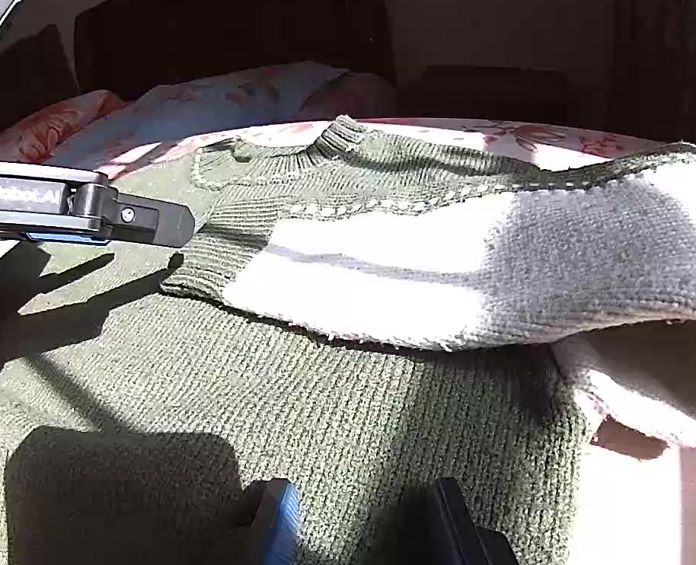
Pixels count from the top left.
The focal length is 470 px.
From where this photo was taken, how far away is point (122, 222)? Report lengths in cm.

around 15.3 centimeters

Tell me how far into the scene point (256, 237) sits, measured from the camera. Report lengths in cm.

around 24.1 centimeters

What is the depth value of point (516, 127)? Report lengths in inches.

around 14.3 inches

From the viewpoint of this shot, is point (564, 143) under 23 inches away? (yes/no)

yes

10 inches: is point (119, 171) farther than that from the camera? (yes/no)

yes

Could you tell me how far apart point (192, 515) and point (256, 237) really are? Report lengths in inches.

around 5.9 inches

